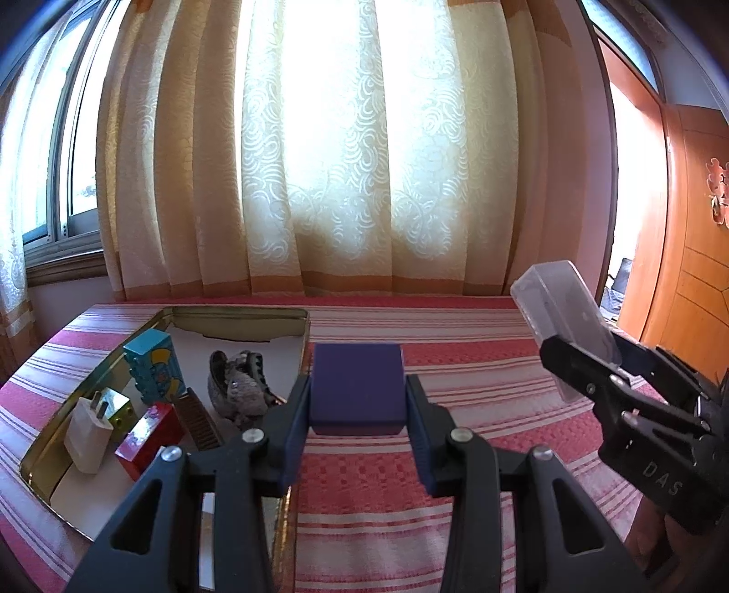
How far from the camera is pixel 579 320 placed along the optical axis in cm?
11.8

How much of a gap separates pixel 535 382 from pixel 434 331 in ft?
0.53

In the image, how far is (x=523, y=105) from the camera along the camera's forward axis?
0.36m

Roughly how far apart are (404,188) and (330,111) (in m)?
0.18

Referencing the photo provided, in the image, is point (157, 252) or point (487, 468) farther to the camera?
point (157, 252)

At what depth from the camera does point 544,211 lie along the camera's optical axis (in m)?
0.47

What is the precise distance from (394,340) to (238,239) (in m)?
0.30

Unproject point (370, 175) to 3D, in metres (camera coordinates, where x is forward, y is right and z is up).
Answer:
(0.398, 0.021, 0.212)

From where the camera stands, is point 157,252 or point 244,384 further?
point 157,252

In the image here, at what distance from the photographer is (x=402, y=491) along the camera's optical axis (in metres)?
0.16

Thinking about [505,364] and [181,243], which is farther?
[181,243]

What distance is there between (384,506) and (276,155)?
0.44m

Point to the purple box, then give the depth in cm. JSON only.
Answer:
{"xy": [357, 388], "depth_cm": 10.5}

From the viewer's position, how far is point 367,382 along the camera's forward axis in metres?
0.11

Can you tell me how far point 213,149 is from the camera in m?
0.34

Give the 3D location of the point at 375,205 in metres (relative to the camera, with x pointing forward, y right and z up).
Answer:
(0.423, 0.030, 0.170)

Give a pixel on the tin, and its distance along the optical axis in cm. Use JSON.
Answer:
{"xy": [291, 345], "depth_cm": 31.3}

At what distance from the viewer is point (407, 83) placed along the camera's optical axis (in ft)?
1.15

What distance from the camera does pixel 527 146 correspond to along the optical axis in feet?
1.30
